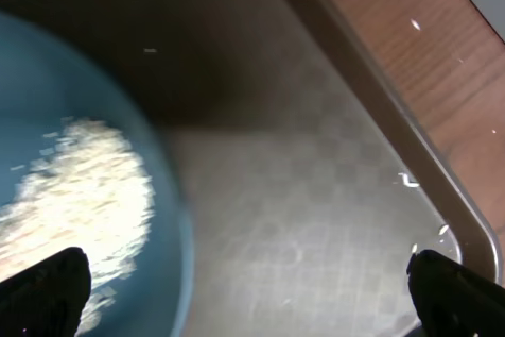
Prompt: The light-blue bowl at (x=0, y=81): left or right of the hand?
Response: left

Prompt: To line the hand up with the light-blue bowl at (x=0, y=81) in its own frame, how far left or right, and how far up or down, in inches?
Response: left 5.0in / up 1.0in

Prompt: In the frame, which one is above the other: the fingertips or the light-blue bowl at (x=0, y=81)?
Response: the light-blue bowl at (x=0, y=81)

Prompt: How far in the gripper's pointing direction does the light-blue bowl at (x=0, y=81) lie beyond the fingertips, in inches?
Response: 4.0in

